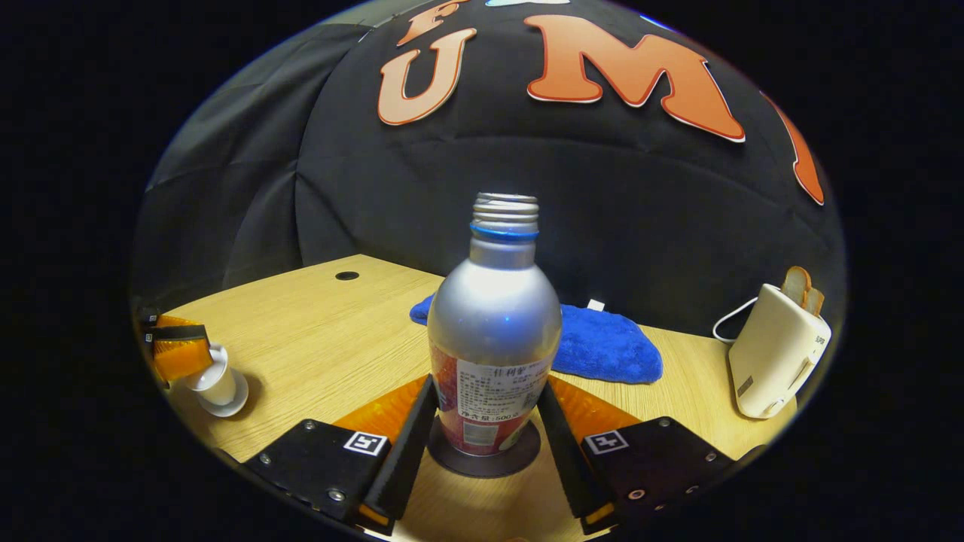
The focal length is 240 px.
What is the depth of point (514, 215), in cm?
8.5
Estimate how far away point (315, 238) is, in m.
0.592
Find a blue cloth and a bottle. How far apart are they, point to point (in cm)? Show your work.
Blue cloth: pixel (607, 352), depth ≈ 26.8 cm
Bottle: pixel (493, 311), depth ≈ 8.7 cm
Offset in the image plane ≈ 18.3 cm
Depth offset = 26.8 - 8.7 = 18.1 cm
Distance = √(offset in the image plane² + depth offset²) = √(18.3² + 18.1²) = 25.7 cm
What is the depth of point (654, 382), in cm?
23.2
